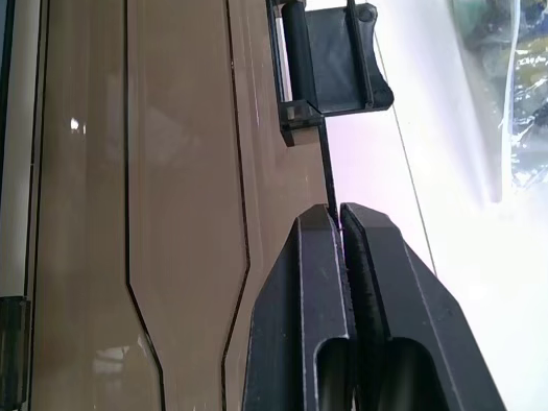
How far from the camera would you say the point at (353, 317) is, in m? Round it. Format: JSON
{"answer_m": 0.06}
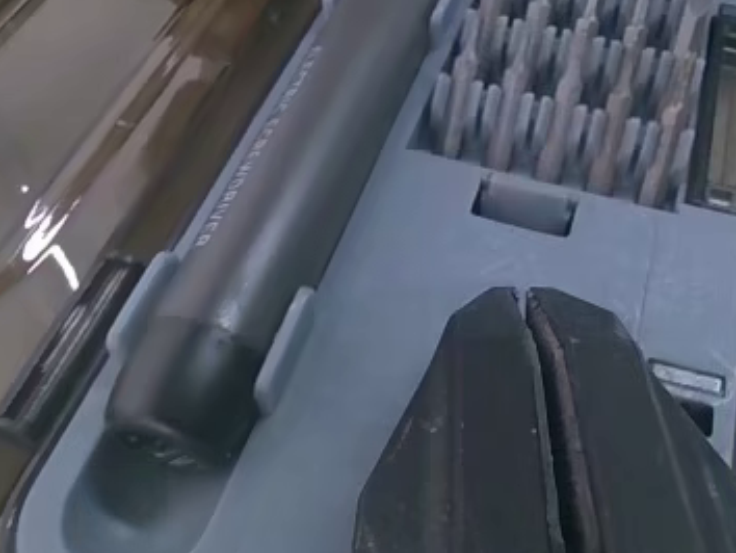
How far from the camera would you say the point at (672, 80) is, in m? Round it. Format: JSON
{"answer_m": 0.12}
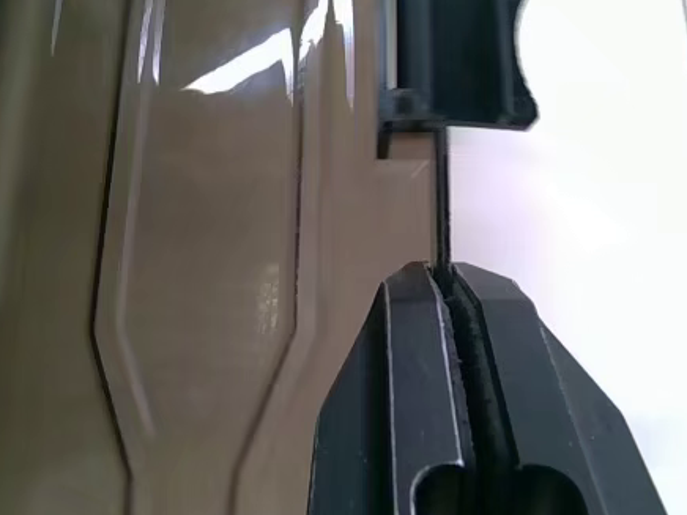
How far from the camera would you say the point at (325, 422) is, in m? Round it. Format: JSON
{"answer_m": 0.06}
